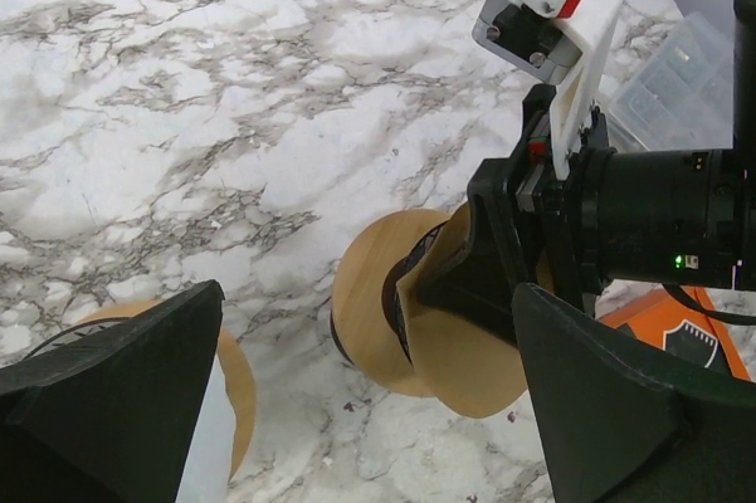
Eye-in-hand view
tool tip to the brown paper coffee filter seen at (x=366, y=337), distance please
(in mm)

roughly 157 mm

